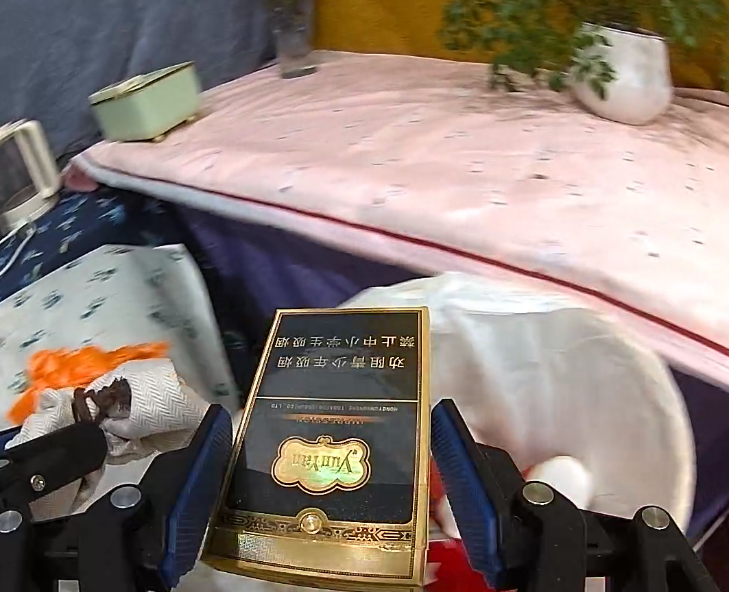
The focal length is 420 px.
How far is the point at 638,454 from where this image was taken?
8.42 inches

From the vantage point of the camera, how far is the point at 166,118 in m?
0.657

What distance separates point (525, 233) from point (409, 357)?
0.191 metres

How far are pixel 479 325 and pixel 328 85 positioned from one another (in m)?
0.684

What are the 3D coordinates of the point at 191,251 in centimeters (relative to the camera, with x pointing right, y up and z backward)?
(-32.7, 8.6, -76.2)

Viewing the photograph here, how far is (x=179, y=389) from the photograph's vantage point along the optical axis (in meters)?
0.128

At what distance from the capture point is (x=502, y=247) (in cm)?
28.1

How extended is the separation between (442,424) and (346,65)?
1.032 m

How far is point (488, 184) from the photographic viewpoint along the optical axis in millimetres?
360

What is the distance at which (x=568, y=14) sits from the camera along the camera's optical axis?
47.2 cm

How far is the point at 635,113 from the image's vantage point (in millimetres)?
460

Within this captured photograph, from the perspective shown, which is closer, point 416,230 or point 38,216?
point 416,230

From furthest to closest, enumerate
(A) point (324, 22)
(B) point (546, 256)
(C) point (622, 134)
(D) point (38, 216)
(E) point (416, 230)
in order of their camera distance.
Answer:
1. (A) point (324, 22)
2. (D) point (38, 216)
3. (C) point (622, 134)
4. (E) point (416, 230)
5. (B) point (546, 256)

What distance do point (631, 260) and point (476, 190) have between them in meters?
0.142

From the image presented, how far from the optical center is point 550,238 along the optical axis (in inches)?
10.65

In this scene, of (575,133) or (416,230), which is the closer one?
(416,230)

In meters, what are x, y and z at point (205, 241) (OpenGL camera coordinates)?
(-0.305, 0.107, -0.776)

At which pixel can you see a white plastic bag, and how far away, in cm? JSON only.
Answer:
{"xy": [569, 382], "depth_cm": 28.1}
